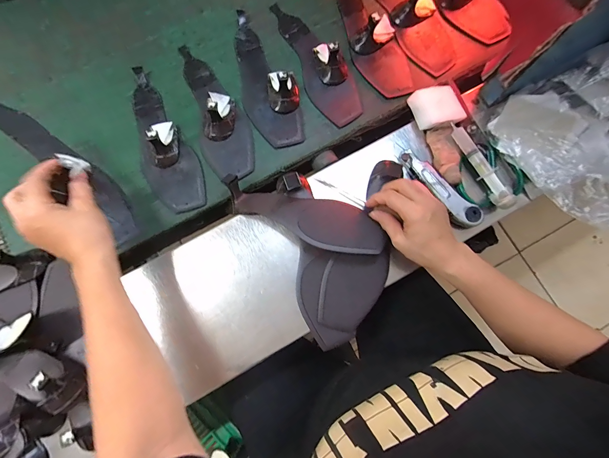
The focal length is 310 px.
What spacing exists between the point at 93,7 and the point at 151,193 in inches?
15.18

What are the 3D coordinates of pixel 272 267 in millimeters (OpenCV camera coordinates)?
(-46, 56, 439)

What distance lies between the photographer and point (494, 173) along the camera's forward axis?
0.444m

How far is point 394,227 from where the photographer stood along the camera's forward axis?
407 millimetres

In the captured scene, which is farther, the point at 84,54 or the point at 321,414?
the point at 84,54

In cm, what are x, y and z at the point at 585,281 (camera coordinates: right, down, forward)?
(128.9, 24.1, 140.2)

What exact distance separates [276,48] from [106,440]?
1.914ft

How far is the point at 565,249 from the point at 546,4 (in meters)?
1.425

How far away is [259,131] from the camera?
1.645ft

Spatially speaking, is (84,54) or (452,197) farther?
(84,54)

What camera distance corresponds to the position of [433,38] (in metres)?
0.536

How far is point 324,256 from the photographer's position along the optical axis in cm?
43.0

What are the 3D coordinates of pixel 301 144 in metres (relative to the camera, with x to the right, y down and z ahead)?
(-0.005, -0.137, 0.498)

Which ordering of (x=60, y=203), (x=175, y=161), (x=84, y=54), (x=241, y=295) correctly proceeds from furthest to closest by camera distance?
1. (x=84, y=54)
2. (x=175, y=161)
3. (x=241, y=295)
4. (x=60, y=203)

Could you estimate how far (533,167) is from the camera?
0.429 metres

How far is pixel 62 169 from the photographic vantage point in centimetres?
35.5

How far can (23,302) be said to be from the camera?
0.428 metres

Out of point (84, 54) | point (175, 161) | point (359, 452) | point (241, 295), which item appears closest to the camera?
point (359, 452)

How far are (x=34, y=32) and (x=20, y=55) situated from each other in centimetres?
5.3

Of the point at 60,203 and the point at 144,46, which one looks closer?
the point at 60,203

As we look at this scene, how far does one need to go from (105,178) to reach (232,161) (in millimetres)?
180

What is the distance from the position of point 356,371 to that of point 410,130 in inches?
14.83

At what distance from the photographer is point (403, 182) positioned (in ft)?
1.348
